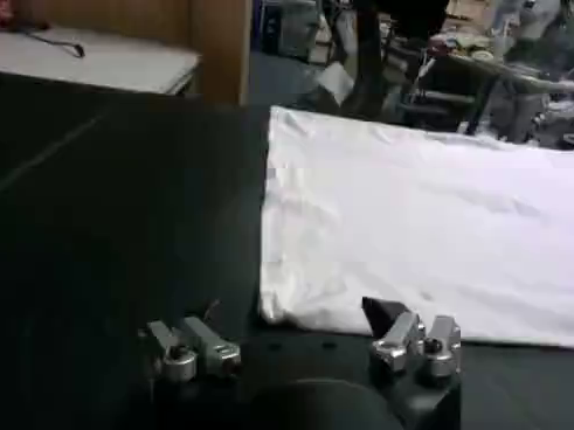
Input: how far is the surface at column 206, row 241 from the surface at column 208, row 220 in real life
(Unit: centimeters)
Output: 3.6 cm.
Input: Using depth, how far is the surface at column 80, row 53 from the surface at column 117, row 20, in centimeters?
Output: 47.4 cm.
Input: Determine the distance from the surface at column 291, row 207 to the surface at column 223, row 201. (Unit: centimeters)
Output: 7.1 cm.
Input: quick check: the surface at column 206, row 241 or the surface at column 291, row 207 closer to cam?
Output: The surface at column 206, row 241.
Input: From this vantage point, how far off is the surface at column 80, row 53, in centimeters?
Output: 89.5 cm.
Input: Find which of the surface at column 57, row 259 and the surface at column 117, row 20 lies farther from the camera.
Output: The surface at column 117, row 20.
